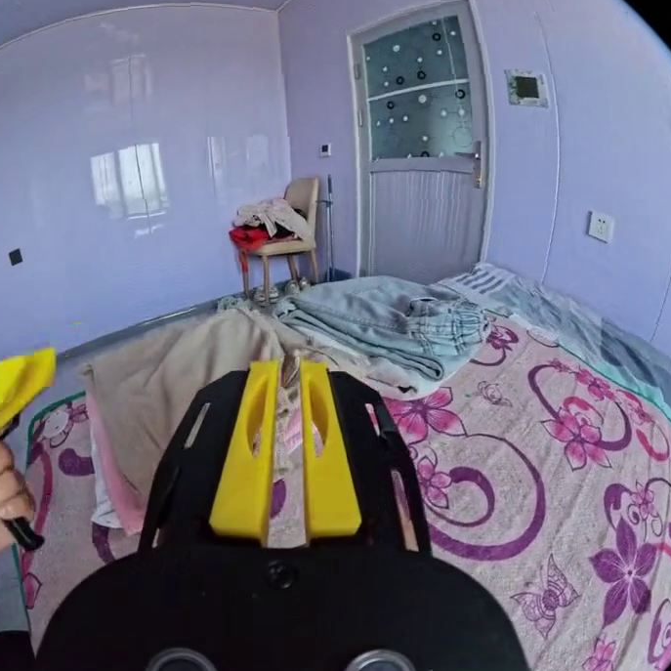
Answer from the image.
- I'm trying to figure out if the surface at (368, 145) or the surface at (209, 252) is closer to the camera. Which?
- The surface at (368, 145).
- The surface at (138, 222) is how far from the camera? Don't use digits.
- One hundred fifty-four centimetres.
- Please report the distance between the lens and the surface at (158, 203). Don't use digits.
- One hundred sixty centimetres.
